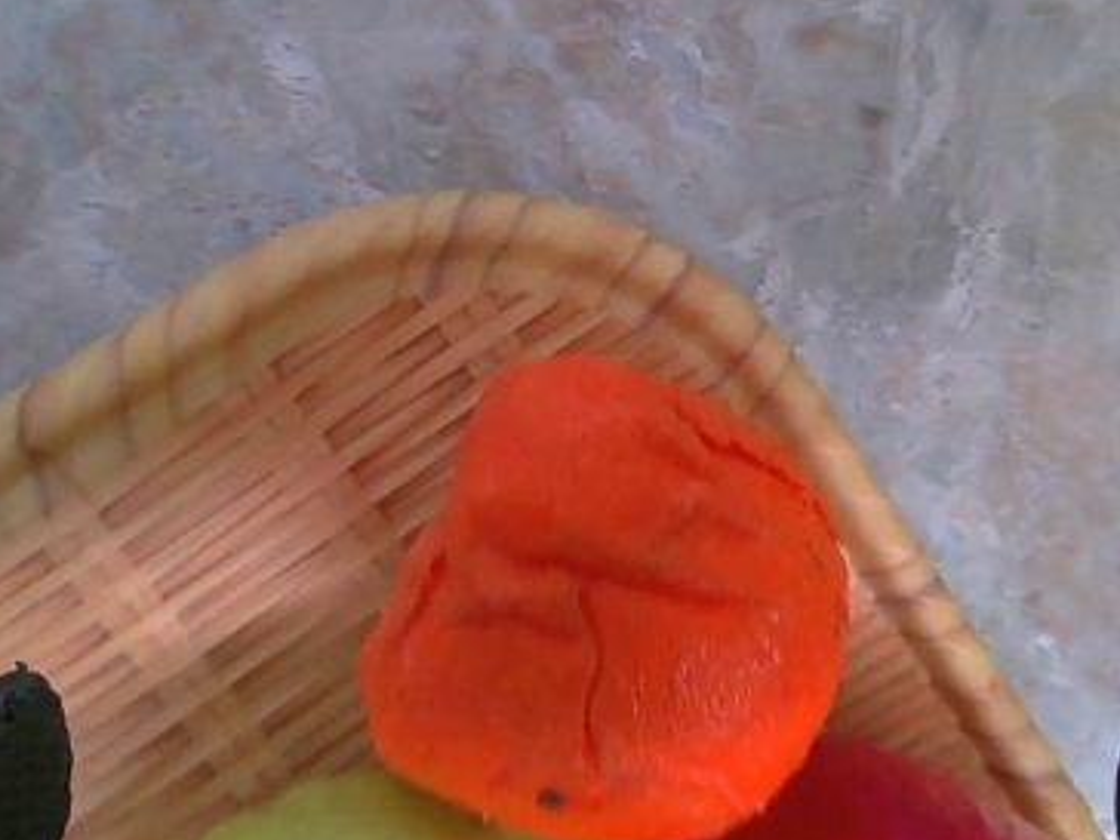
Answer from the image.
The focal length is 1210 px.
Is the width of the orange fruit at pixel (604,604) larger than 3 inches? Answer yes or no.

No

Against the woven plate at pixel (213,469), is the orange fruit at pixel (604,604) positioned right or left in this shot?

Right

